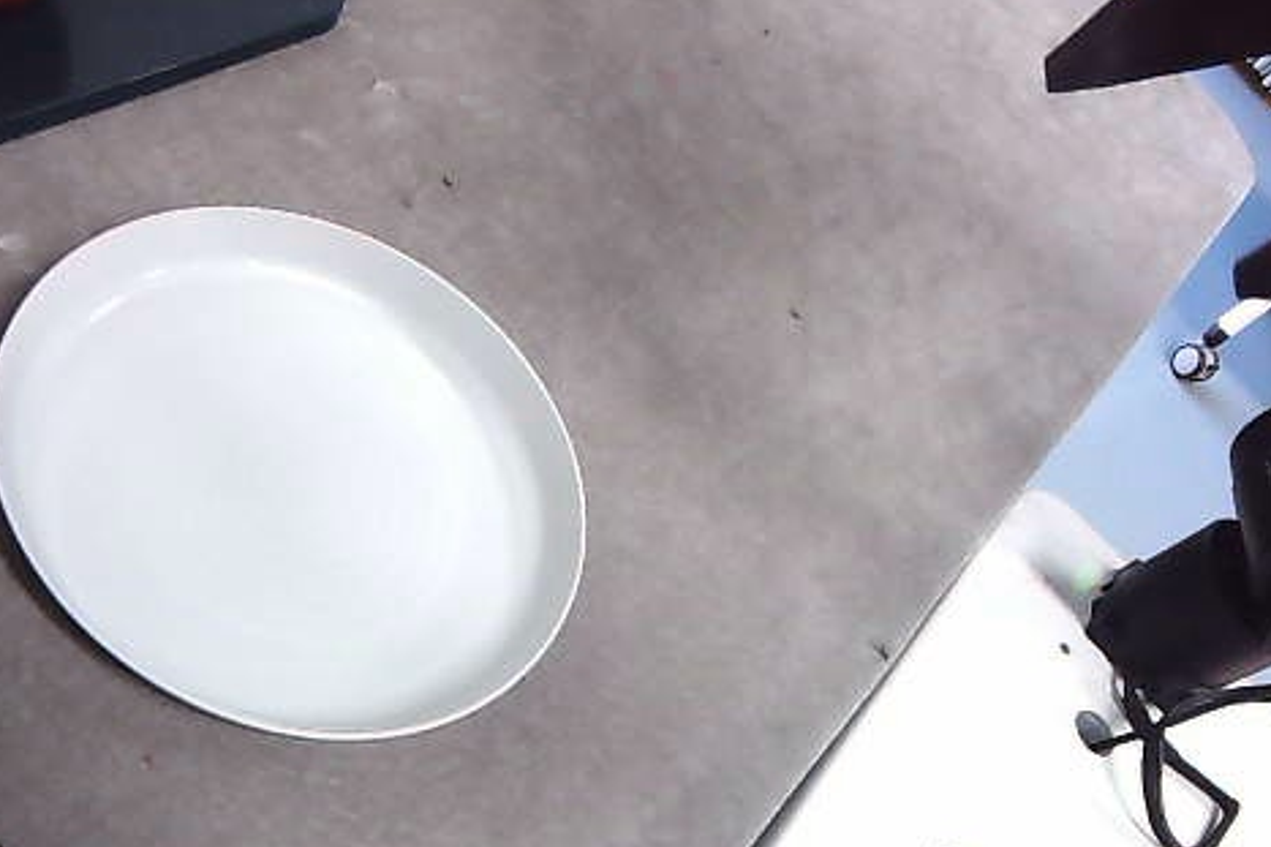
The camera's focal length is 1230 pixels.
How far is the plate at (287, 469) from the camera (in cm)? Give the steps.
Actual size ~ 18.8 cm
Edge pixels: (25, 300), (546, 648)
Apparent size = sqrt((546 - 25)**2 + (648 - 300)**2) = 627 px
Depth = focal length * actual size / apparent size = 1230 * 18.8 / 627 = 36.9 cm
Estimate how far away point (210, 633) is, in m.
0.359
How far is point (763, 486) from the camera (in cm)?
49.6
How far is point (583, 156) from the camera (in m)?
0.534
